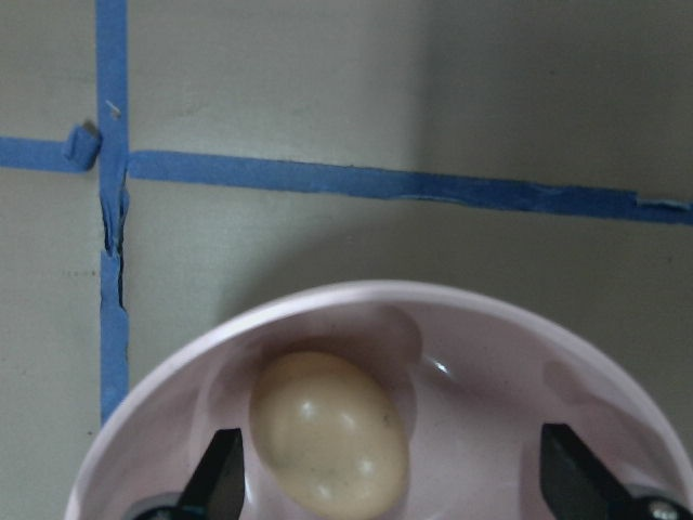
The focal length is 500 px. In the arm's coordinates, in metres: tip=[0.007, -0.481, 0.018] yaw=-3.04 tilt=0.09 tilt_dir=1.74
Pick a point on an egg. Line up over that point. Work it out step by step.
Egg: at (328, 432)
Spot straight below the gripper: (388, 441)
Offset right in the picture ≈ -0.018 m
Offset up in the picture ≈ 0.007 m
Picture right, in the arm's axes = (cos(yaw), sin(yaw)) = (cos(-3.04), sin(-3.04)) = (-0.995, -0.101)
Picture up, in the arm's axes = (-sin(yaw), cos(yaw)) = (0.101, -0.995)
Move = offset right × picture right + offset up × picture up = -0.018 × (-0.995, -0.101) + 0.007 × (0.101, -0.995) = (0.019, -0.005) m
Goal = tip + move = (0.007, -0.481) + (0.019, -0.005) = (0.026, -0.486) m
Distance to move = √(0.019² + (-0.005)²) = 0.01965 m
Lined up to begin with (within 0.02 m)? 0.01965 < 0.02, so yes
